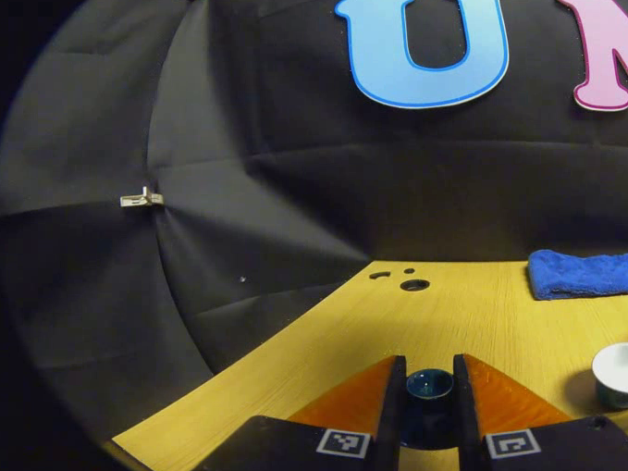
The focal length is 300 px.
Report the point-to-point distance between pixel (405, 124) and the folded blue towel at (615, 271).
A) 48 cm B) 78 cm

A

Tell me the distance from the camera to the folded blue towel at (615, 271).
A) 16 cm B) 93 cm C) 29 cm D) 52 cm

C

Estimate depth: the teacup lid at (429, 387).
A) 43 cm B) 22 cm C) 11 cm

C

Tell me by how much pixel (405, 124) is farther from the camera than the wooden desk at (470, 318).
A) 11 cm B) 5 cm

A

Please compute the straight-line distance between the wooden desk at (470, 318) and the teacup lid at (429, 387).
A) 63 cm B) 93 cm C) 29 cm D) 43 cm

C

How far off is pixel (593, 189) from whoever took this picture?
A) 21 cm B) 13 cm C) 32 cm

C

